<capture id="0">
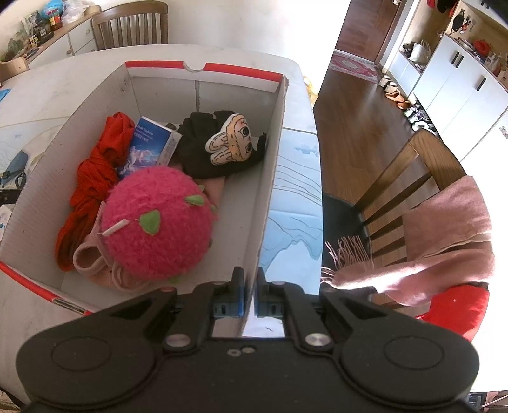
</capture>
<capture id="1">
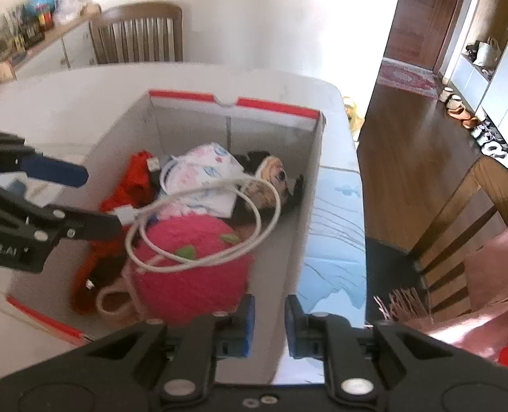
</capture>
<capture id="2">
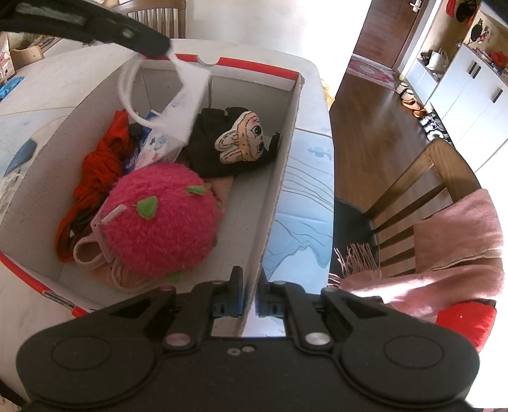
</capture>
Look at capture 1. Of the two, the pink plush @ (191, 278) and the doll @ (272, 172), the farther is the doll.
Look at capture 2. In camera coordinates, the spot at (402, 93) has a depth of 183 cm.
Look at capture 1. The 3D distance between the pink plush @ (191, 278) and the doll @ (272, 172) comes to 14 cm.
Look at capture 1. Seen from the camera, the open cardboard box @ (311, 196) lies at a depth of 23 cm.
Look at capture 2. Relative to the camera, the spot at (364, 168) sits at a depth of 130 cm.
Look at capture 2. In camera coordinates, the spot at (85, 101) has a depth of 18 cm.
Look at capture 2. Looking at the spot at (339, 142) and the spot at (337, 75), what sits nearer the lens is the spot at (337, 75).
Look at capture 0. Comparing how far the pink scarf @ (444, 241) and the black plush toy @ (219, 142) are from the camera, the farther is the pink scarf.
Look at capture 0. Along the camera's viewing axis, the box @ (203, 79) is 24 cm out.
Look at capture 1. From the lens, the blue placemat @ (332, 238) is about 33 cm away.
